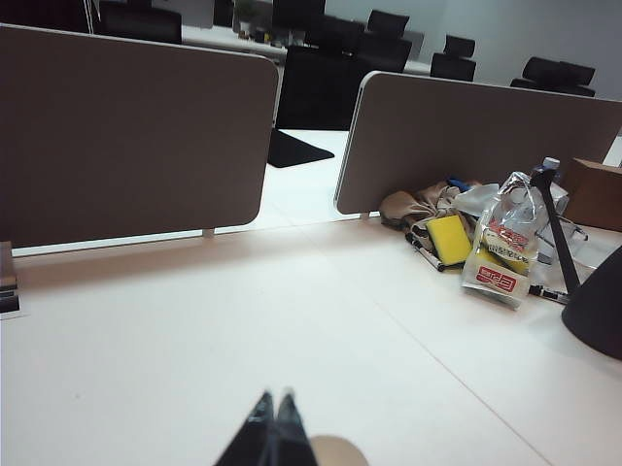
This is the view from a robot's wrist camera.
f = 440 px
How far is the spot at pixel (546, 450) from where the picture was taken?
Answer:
56.3 cm.
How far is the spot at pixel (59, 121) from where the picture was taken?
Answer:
63.2 cm.
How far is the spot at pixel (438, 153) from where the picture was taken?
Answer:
109.1 cm.
